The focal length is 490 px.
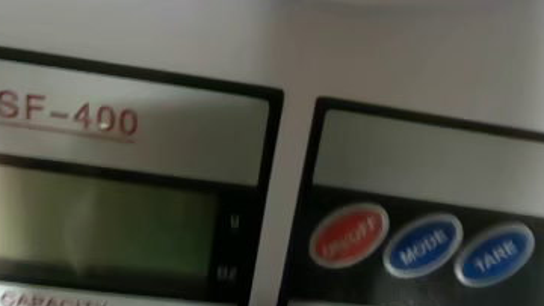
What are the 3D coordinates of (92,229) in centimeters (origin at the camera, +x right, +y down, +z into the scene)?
(-3.1, 1.3, 8.5)

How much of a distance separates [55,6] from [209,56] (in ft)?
0.078

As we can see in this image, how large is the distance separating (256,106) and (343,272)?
0.035 metres

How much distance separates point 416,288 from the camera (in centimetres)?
9.2

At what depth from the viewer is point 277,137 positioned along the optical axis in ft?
0.270

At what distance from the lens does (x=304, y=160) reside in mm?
84

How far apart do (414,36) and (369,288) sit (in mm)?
46

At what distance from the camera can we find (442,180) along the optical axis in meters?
0.086

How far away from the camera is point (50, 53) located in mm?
77

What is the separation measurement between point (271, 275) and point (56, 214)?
0.039 metres

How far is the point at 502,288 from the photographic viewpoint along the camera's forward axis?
93 millimetres

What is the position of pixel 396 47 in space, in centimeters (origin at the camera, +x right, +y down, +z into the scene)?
(2.0, -1.7, 8.0)

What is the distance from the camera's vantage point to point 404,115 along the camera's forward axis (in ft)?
0.272

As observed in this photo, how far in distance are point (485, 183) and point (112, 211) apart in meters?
0.066

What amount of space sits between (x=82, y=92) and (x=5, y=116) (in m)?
0.013

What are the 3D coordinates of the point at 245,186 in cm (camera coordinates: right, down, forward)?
(-0.5, 0.6, 8.4)

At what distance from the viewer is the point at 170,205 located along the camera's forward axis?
3.32 inches

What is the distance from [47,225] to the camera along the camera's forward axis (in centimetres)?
8.4
